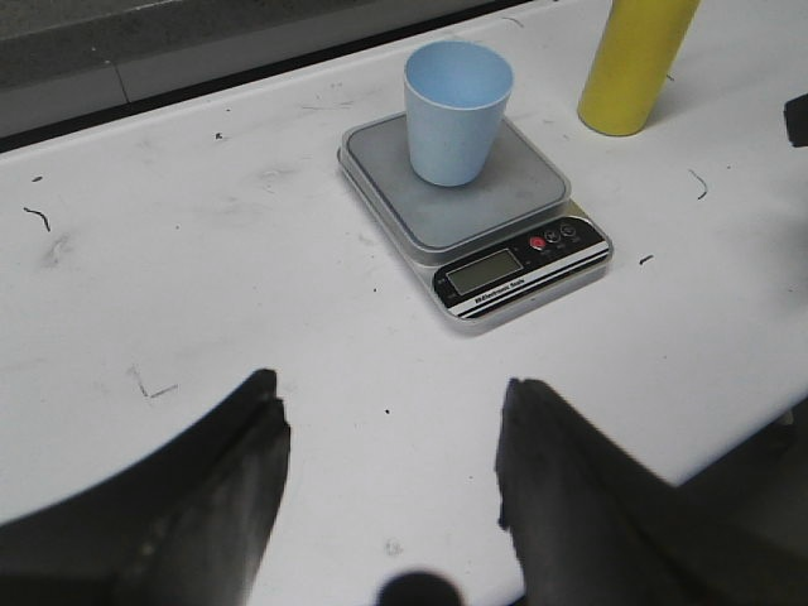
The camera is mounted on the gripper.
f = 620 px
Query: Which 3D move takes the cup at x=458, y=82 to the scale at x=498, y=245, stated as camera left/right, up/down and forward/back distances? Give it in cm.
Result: Right by 2.9 cm, down by 11.9 cm, forward by 0.2 cm.
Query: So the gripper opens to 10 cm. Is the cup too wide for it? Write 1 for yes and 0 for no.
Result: 0
